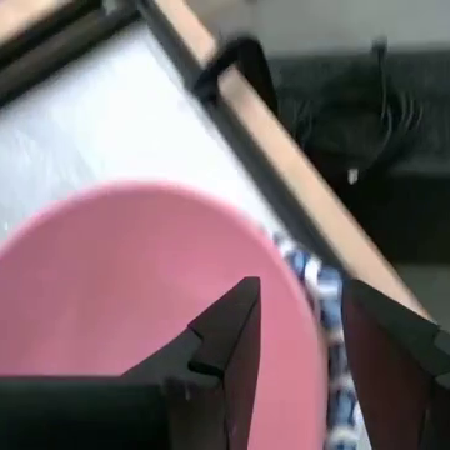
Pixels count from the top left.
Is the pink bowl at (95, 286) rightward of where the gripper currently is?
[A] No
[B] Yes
A
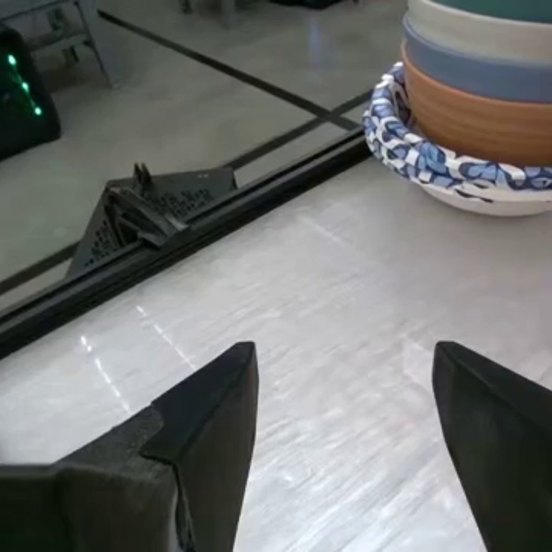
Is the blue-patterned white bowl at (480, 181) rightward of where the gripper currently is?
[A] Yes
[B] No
A
